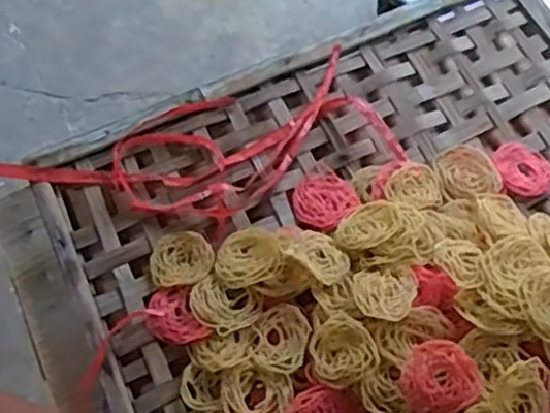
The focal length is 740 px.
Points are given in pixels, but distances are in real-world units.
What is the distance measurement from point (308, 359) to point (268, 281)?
0.08m

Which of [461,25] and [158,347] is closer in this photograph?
[158,347]

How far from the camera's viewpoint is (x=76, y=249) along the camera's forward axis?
0.72 meters

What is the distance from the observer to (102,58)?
1676 millimetres

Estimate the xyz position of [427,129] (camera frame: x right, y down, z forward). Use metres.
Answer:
(0.167, -0.084, 0.807)

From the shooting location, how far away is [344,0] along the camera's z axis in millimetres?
1827

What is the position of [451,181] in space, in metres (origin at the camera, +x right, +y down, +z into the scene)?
(0.183, -0.026, 0.766)

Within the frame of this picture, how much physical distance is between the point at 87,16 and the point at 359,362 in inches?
52.78

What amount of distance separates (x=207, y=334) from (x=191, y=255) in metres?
0.09

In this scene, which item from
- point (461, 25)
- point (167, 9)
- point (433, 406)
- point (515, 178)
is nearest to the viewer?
point (433, 406)

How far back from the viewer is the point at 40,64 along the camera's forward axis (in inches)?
64.01

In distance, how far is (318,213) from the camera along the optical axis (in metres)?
0.75

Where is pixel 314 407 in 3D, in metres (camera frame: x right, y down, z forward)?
(0.034, 0.174, 0.639)

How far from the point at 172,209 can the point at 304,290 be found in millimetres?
159

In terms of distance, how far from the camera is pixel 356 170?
0.78 m

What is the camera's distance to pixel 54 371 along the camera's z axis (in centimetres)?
67.9

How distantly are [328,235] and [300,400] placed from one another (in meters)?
0.17

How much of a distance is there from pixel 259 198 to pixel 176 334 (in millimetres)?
164

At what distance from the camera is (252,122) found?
810mm

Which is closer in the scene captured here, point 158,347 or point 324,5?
point 158,347

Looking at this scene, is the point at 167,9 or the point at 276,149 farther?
the point at 167,9

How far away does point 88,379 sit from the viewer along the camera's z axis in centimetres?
65.6

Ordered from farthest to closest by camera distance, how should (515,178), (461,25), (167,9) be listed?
(167,9) → (461,25) → (515,178)
